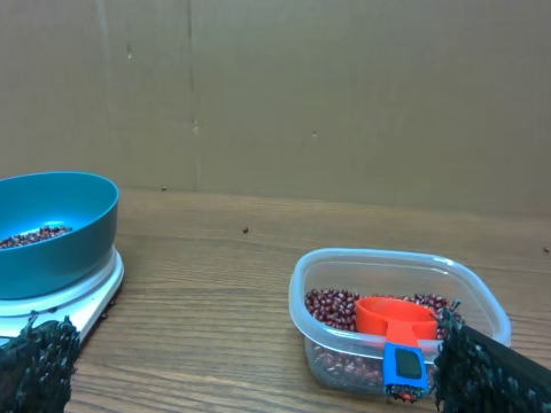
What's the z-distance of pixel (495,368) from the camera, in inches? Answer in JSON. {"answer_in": 3.0}
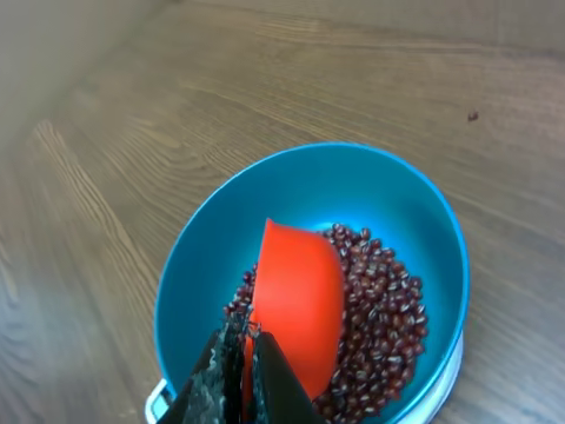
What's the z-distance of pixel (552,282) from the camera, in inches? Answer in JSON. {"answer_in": 9.6}
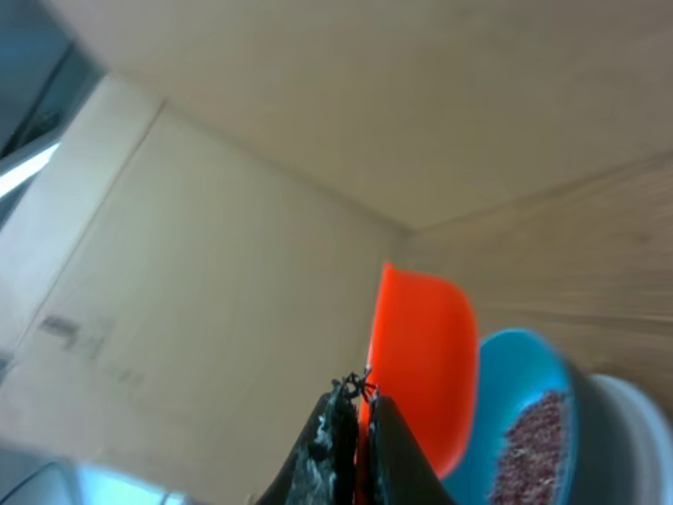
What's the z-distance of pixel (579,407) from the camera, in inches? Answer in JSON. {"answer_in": 9.8}
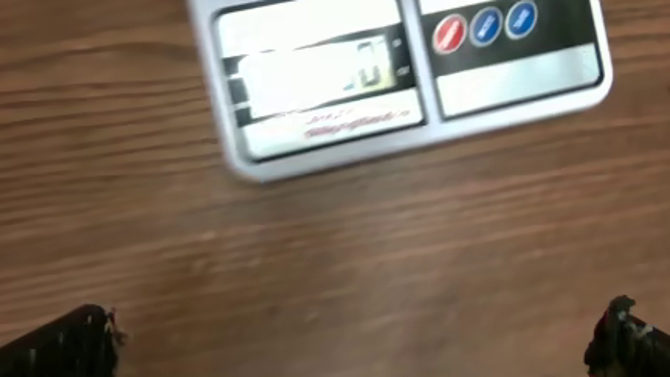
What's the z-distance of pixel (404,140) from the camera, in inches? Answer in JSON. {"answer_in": 7.3}
